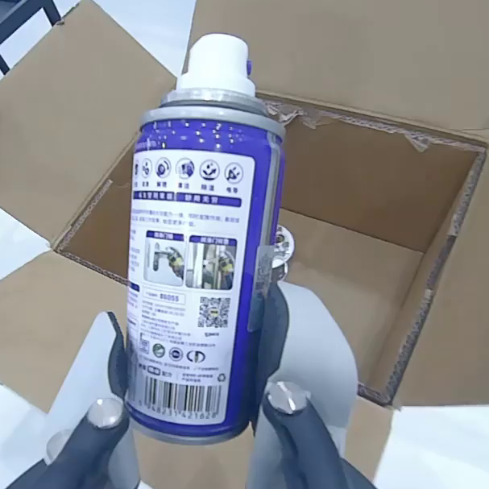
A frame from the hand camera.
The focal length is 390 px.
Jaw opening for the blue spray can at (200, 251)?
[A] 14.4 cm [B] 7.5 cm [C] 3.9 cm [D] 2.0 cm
[C]
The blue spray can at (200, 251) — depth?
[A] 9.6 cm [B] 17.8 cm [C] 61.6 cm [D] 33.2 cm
[A]
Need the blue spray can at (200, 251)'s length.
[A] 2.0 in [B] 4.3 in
[B]
